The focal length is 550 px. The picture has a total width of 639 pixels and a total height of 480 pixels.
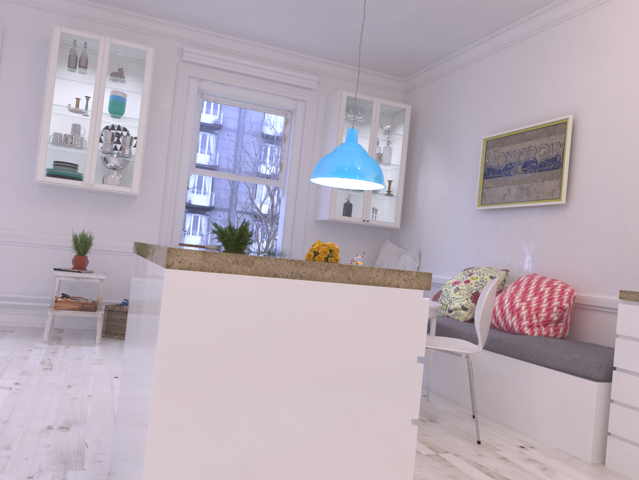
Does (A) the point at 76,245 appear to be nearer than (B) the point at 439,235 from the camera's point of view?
Yes

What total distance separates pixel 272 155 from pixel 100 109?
1.79 meters

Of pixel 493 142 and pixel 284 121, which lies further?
pixel 284 121

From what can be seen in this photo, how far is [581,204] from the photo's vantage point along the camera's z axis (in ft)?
12.4

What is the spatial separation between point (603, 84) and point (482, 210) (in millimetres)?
1410

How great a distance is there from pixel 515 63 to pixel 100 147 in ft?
11.7

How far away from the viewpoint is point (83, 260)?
14.9ft

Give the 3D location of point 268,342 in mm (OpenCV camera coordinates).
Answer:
(-115, 230, 1240)

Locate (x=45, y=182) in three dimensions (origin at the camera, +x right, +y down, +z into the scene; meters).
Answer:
(-2.26, -0.48, 4.55)

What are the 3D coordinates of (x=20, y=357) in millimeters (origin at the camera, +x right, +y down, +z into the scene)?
(-1967, 775, 3646)

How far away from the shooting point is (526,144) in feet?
14.0

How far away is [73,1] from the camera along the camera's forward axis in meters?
4.93

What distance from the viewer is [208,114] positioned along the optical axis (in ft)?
18.3

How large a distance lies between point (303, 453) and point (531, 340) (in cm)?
242

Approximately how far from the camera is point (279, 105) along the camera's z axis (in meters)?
5.74

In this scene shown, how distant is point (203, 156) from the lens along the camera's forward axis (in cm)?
557

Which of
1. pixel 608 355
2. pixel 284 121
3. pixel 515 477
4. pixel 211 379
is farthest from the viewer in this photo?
pixel 284 121

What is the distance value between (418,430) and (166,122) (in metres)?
3.75

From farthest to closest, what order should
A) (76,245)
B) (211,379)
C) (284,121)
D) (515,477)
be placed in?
(284,121) → (76,245) → (515,477) → (211,379)

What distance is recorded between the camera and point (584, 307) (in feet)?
12.0

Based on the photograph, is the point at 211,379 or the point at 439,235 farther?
the point at 439,235

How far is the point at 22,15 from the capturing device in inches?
190
